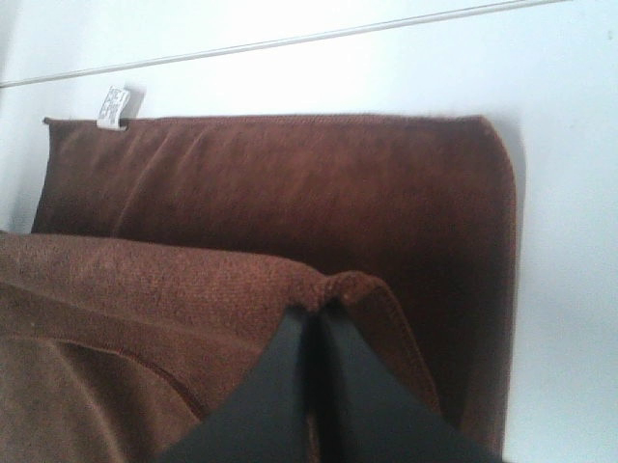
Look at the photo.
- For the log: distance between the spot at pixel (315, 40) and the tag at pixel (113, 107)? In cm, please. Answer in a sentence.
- The distance of the spot at pixel (315, 40) from the tag at pixel (113, 107) is about 15.1 cm.
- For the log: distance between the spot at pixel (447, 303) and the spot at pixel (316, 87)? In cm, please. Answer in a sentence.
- The distance of the spot at pixel (447, 303) from the spot at pixel (316, 87) is about 12.9 cm.
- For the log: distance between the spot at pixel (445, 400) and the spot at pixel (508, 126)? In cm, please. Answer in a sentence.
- The distance of the spot at pixel (445, 400) from the spot at pixel (508, 126) is about 11.5 cm.
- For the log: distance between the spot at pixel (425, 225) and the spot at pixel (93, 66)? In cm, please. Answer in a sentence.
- The distance of the spot at pixel (425, 225) from the spot at pixel (93, 66) is about 27.5 cm.
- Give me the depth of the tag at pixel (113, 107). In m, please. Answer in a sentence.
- Measured from the camera, the tag at pixel (113, 107) is 0.327 m away.
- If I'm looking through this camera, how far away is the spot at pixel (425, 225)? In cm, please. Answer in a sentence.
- The spot at pixel (425, 225) is at a depth of 21.0 cm.
